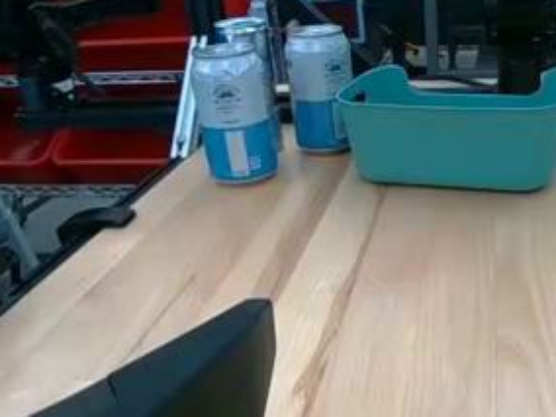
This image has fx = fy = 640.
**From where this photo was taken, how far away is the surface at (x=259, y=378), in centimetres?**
roughly 10.0 centimetres

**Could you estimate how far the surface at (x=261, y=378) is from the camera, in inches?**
roughly 3.9 inches

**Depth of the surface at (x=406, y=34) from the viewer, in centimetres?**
roughly 280.6 centimetres

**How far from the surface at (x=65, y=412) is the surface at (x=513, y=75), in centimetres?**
roughly 62.9 centimetres

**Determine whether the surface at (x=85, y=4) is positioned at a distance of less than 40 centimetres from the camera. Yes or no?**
no

